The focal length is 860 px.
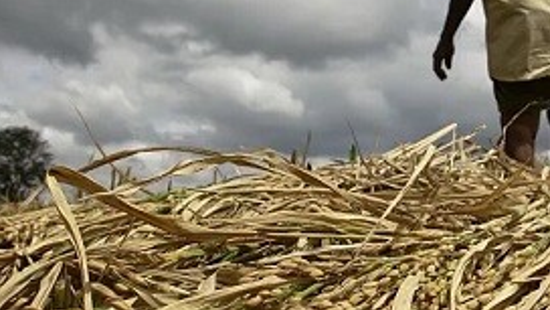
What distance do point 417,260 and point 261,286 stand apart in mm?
206

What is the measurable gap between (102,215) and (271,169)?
11.2 inches

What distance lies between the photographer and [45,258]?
124cm

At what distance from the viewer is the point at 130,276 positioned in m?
1.15

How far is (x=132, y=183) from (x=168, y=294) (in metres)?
0.60

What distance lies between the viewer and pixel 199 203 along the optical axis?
150 cm

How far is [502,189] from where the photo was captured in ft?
4.36

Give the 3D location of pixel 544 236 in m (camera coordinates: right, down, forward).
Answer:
(0.38, 0.12, 1.18)

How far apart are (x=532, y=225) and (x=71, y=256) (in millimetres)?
658

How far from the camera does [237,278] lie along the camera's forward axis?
1.12 metres

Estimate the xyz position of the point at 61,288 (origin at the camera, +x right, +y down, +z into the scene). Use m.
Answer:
(-0.27, 0.17, 1.17)

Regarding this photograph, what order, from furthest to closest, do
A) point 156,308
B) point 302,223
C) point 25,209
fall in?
point 25,209
point 302,223
point 156,308

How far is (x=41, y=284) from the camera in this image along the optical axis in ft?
3.91

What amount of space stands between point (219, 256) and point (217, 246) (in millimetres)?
15

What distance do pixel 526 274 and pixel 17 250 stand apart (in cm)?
73

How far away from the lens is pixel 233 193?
154 centimetres

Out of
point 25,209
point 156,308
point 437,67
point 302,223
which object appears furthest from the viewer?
point 437,67

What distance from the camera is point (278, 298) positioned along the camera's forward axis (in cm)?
104

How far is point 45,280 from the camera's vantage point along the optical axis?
1.18 metres

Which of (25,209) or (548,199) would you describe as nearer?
(548,199)

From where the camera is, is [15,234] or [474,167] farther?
[474,167]

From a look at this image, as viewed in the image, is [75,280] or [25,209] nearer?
[75,280]

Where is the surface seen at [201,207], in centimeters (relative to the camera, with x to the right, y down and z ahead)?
(-12, 9, 149)
